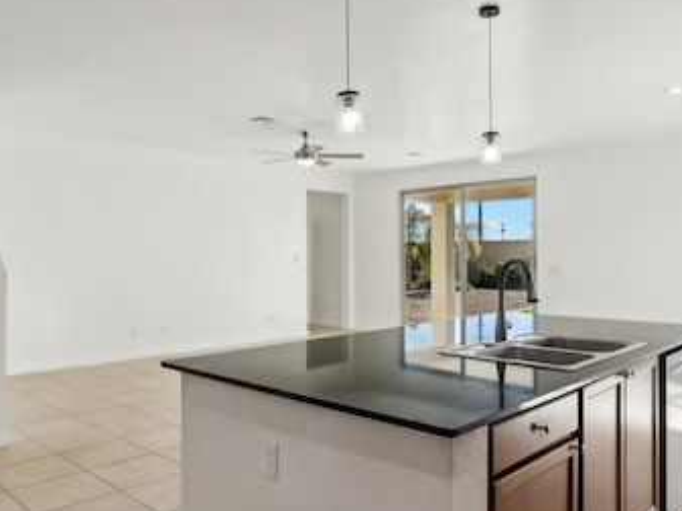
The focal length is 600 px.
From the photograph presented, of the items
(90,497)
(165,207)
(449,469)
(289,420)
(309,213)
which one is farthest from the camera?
(309,213)

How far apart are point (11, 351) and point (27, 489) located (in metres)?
3.32

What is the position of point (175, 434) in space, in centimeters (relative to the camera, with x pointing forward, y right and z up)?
(415, -114, -124)

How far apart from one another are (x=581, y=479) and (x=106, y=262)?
236 inches

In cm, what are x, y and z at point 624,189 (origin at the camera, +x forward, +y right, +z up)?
(701, 328, 76)

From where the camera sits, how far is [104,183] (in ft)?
22.4

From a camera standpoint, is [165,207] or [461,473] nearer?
[461,473]

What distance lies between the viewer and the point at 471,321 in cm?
325

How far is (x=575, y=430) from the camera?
1935mm

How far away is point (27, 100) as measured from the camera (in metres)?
4.97

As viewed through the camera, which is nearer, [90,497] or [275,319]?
[90,497]

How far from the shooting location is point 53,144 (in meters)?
6.39

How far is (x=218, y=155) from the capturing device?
770cm

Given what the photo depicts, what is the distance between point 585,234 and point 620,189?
0.65 metres

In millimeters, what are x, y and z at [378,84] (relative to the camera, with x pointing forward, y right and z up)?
(4539, 281, 1287)

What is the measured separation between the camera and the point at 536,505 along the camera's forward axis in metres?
1.73

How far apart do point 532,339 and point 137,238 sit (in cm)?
551

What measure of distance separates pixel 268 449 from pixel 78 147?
5.70m

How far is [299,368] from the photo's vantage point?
6.69ft

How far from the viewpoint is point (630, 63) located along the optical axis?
13.5 ft

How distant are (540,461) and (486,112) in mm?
4210

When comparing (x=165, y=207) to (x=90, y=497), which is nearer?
(x=90, y=497)

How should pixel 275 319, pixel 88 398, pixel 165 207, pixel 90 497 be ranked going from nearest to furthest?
1. pixel 90 497
2. pixel 88 398
3. pixel 165 207
4. pixel 275 319
